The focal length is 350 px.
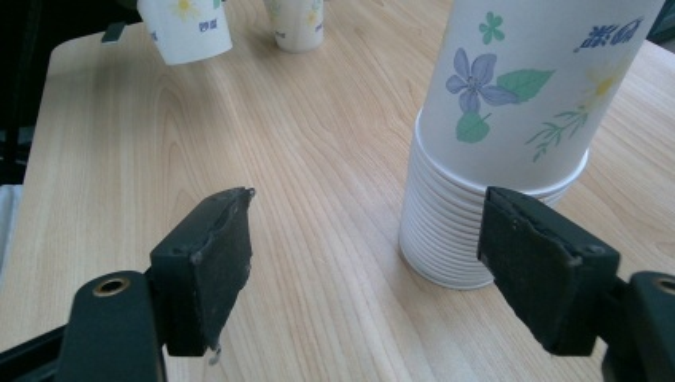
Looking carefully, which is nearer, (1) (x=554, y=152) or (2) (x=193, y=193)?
(1) (x=554, y=152)

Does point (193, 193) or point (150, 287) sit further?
point (193, 193)

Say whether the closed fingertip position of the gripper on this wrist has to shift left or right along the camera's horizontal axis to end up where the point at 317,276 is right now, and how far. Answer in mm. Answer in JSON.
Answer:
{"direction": "left", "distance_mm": 21}

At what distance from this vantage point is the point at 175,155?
29.8 centimetres

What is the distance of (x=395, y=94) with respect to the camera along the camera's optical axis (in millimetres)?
326

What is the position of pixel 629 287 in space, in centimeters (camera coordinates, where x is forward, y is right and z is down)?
(6.3, 5.4, 1.8)

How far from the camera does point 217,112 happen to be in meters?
0.328

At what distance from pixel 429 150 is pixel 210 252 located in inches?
4.12

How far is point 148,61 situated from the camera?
1.290ft

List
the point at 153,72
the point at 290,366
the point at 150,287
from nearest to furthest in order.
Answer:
1. the point at 150,287
2. the point at 290,366
3. the point at 153,72

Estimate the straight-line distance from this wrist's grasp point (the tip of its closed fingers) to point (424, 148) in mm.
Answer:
55

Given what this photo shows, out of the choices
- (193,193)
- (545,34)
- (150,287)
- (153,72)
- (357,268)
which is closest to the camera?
(150,287)

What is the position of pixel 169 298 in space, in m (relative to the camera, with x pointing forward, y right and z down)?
(0.066, -0.032, 0.021)

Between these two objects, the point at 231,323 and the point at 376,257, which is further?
the point at 376,257

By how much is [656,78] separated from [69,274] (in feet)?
1.661

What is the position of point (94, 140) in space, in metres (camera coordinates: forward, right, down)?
(0.317, -0.223, -0.046)

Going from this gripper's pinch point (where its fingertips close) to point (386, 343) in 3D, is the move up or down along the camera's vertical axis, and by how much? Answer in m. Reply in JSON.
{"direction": "down", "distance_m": 0.079}

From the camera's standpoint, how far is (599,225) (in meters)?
0.229

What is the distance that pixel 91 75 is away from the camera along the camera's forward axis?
383 mm

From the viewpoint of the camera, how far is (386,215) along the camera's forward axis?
245 millimetres

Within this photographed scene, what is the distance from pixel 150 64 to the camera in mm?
388

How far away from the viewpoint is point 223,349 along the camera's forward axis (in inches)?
7.80

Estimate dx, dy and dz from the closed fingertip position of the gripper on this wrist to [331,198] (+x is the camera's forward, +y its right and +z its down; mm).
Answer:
(145, -12, -1)

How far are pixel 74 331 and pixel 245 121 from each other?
281 millimetres

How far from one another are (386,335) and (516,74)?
15.2 cm

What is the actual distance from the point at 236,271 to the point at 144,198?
22.3cm

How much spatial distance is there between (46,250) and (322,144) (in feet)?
0.716
